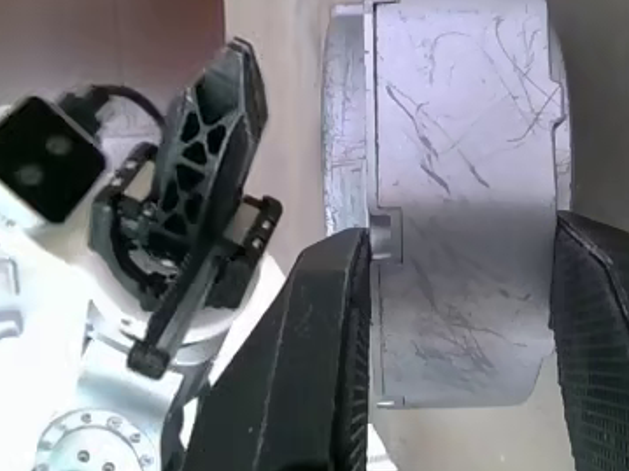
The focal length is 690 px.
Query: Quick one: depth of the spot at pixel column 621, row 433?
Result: approx. 0.069 m
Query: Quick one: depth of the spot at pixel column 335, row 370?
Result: approx. 0.068 m
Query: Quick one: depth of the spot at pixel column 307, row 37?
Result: approx. 0.405 m
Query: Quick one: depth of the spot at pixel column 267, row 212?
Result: approx. 0.267 m
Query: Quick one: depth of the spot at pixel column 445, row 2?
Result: approx. 0.093 m
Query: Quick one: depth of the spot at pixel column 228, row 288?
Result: approx. 0.264 m
